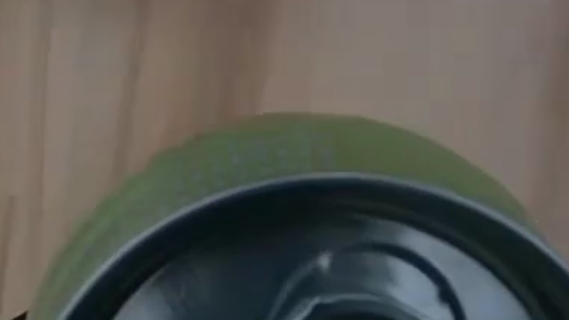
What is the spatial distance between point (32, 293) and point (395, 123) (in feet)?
0.534

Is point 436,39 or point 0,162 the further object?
point 436,39

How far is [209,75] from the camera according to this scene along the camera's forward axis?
0.192m

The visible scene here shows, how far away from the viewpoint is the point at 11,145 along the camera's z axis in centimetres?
18.2

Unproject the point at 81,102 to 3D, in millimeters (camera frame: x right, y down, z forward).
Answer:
(-81, -23, 186)

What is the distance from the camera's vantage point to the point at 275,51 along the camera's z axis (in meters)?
0.195

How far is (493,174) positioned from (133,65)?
0.491 feet

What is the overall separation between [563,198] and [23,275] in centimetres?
22.2

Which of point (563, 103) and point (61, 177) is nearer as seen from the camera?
point (61, 177)

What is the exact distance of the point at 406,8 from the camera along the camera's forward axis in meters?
0.201

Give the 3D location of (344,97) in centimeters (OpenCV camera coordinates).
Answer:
(2.3, -2.4, 19.8)

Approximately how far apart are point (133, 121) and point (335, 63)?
0.271 feet

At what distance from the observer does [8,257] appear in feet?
0.597

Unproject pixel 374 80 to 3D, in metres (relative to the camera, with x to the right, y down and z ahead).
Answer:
(0.034, -0.031, 0.200)

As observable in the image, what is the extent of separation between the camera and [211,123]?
0.192 m

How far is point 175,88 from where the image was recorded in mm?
190

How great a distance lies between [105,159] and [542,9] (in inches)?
7.11

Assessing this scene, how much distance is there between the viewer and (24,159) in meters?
0.183

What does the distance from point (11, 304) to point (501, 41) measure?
0.223m

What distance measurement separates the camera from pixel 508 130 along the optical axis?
20.6 cm
